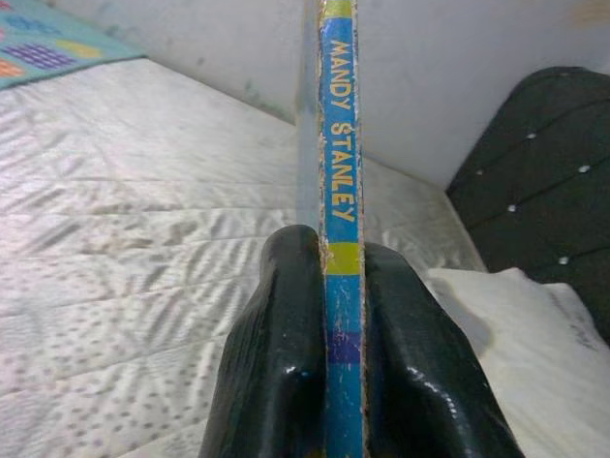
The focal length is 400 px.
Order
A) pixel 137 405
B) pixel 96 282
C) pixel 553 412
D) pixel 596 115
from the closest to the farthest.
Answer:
pixel 137 405 → pixel 553 412 → pixel 96 282 → pixel 596 115

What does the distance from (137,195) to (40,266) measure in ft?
0.80

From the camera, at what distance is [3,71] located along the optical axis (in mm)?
923

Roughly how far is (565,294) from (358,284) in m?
0.89

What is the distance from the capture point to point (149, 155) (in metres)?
0.88

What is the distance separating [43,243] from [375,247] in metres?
0.62

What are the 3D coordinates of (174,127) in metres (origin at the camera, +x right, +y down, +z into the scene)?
(-0.345, -0.270, 1.046)

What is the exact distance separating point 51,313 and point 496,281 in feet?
2.42

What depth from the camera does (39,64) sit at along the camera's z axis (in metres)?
1.02

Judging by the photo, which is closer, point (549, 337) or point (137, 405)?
point (137, 405)

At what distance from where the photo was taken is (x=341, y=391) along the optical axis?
2.50 inches

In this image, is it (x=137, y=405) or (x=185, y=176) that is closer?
(x=137, y=405)

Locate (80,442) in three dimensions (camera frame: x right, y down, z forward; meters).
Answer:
(-0.221, 0.210, 0.391)

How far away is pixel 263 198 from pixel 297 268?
0.86 meters

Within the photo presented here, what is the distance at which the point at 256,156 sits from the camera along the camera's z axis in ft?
3.62

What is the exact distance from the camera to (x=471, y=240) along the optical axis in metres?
1.23

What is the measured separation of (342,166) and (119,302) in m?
0.54

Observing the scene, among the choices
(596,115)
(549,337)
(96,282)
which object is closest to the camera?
(96,282)

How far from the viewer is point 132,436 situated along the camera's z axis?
1.355 feet

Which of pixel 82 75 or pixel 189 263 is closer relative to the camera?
pixel 189 263

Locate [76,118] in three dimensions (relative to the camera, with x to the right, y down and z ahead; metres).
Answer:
(-0.512, -0.249, 0.886)

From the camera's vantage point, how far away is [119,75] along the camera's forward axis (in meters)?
1.19

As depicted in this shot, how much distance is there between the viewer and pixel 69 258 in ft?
1.86
